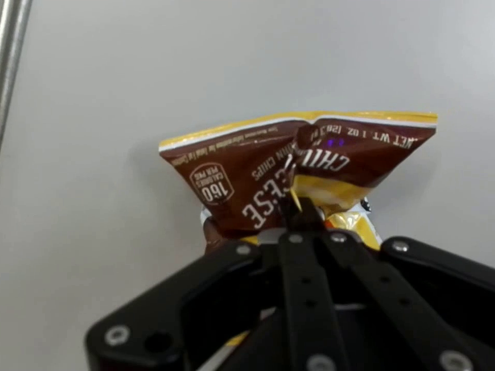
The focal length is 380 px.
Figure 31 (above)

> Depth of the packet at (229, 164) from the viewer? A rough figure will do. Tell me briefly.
Close to 16 cm.
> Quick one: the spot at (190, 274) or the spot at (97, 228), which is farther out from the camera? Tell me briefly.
The spot at (97, 228) sits farther back.
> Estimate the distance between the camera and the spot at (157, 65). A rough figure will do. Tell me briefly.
I'd estimate 19 cm.
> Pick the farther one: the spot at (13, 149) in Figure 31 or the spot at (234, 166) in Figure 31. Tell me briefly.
The spot at (13, 149) in Figure 31 is more distant.
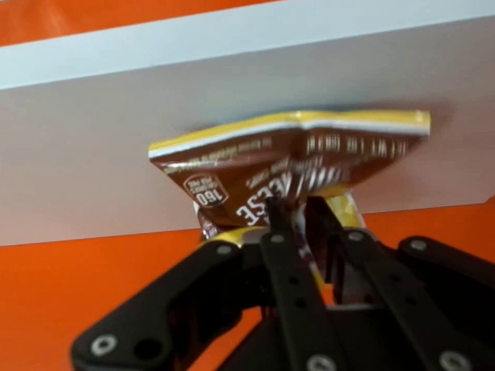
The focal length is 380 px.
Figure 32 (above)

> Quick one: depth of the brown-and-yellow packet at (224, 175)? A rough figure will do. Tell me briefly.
Approximately 16 cm.
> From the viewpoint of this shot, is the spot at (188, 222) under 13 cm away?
no
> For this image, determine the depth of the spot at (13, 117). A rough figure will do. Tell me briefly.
It's roughly 17 cm from the lens.
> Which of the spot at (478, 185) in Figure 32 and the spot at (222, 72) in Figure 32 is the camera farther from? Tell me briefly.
I think the spot at (478, 185) in Figure 32.
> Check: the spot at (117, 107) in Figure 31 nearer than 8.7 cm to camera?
no
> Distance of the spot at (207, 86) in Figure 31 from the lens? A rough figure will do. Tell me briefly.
It's roughly 19 cm from the lens.
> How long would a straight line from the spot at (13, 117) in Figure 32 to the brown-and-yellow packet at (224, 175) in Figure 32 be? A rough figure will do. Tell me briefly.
It's about 11 cm.
